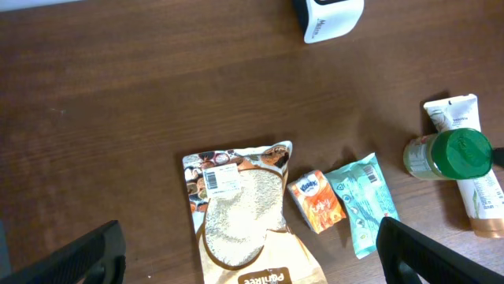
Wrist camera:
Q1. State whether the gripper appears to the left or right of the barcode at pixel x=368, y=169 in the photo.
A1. left

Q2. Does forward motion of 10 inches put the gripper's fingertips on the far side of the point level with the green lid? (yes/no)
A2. yes

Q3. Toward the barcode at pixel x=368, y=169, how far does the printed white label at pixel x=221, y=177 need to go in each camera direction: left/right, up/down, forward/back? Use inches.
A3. right: 8.1 inches, then up: 0.4 inches, then forward: 0.2 inches

